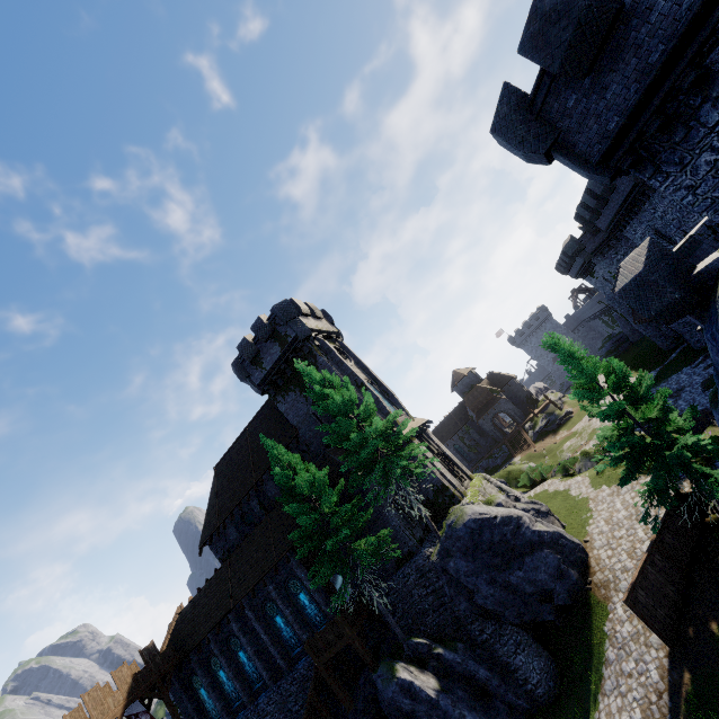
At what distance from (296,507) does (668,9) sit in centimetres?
2203

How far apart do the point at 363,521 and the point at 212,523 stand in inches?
716

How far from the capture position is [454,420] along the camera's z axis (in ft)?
215

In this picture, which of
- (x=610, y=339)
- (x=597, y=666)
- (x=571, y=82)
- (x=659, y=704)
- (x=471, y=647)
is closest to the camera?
(x=571, y=82)

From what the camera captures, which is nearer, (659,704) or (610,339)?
(659,704)

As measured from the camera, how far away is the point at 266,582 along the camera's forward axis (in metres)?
26.0

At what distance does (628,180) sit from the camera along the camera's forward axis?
2347 centimetres

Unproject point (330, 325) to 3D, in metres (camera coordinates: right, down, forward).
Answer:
(-2.77, -3.22, 34.00)

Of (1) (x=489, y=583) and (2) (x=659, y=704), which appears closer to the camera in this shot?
(2) (x=659, y=704)

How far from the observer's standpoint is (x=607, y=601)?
1670 cm

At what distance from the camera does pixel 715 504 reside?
1524 centimetres

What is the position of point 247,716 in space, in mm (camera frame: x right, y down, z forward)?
(-8339, 26393, 26645)

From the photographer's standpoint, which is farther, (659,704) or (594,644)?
(594,644)

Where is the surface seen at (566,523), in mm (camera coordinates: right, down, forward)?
(13123, 10447, 22971)

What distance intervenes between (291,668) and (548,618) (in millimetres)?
18432

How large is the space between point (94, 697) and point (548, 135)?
130 feet

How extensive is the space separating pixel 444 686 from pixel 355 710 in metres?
8.19

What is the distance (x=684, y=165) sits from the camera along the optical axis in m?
8.77

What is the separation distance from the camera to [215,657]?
94.1 feet

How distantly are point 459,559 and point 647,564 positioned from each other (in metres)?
7.78

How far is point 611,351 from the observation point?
6733 cm

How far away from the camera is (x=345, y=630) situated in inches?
796

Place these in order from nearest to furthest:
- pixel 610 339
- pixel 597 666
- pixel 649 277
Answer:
1. pixel 649 277
2. pixel 597 666
3. pixel 610 339
